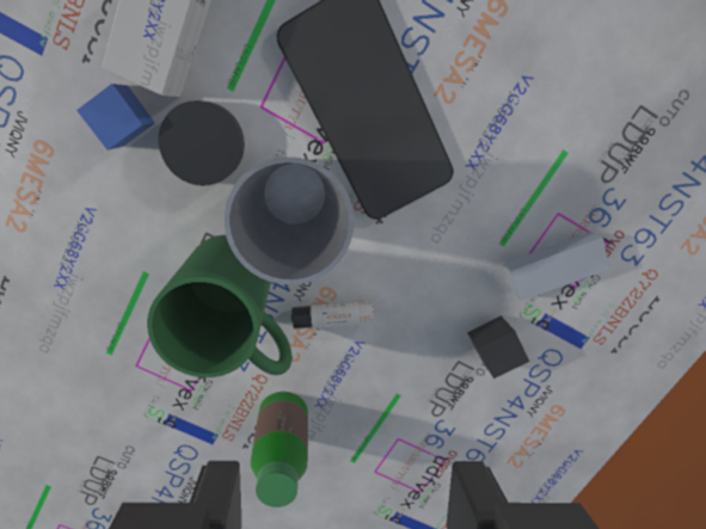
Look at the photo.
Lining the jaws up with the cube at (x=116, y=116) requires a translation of 138 mm to the left and 100 mm up.
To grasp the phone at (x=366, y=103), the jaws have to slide right.
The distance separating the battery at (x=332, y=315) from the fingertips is 275 mm.
